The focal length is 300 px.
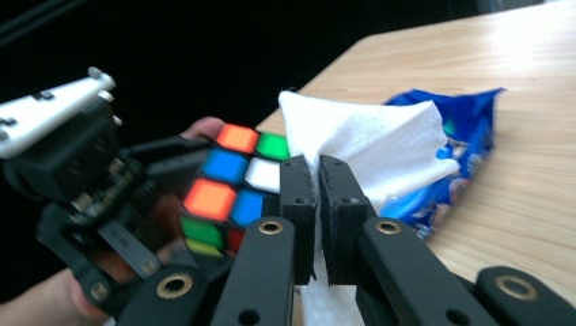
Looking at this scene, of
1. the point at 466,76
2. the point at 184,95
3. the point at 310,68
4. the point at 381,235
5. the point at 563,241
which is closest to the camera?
the point at 381,235

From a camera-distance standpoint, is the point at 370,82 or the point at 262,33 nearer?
the point at 370,82

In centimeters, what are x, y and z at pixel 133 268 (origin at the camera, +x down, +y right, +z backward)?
(4.6, -6.7, -12.9)

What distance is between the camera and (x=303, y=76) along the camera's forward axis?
1.292m

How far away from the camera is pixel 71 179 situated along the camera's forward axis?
141 millimetres

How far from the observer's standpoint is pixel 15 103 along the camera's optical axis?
0.136 m

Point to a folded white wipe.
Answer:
(370,146)

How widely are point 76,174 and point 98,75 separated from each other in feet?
0.174

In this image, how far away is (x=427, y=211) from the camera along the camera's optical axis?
7.99 inches

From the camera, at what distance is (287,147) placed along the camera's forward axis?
0.434 feet

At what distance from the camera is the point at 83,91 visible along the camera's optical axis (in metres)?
0.144

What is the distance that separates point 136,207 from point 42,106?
67 millimetres

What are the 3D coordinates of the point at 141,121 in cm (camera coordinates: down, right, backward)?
(-13.1, -46.1, -93.4)

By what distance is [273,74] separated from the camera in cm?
120.2

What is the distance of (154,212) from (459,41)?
17.41 inches

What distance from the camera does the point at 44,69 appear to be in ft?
2.622

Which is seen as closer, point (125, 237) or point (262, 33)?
point (125, 237)

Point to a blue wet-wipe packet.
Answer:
(461, 136)

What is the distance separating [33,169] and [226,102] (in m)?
0.996
